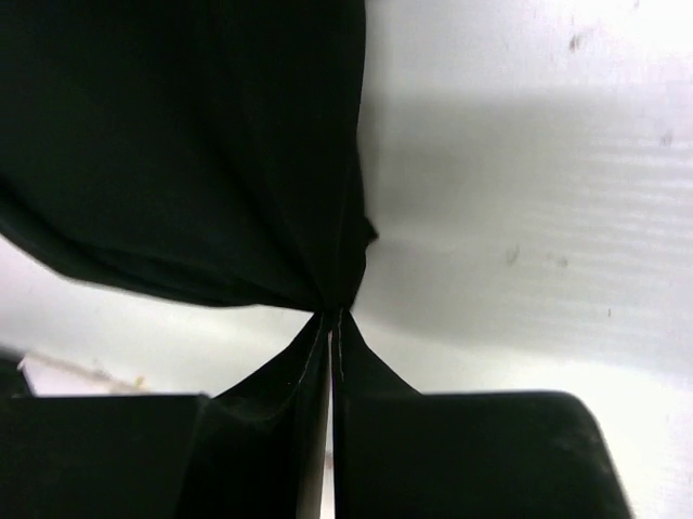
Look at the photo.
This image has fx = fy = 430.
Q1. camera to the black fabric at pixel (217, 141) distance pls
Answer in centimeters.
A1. Roughly 15.3cm

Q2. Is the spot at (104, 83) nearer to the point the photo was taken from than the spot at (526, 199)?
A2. No

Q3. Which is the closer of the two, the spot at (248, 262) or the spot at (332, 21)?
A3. The spot at (332, 21)

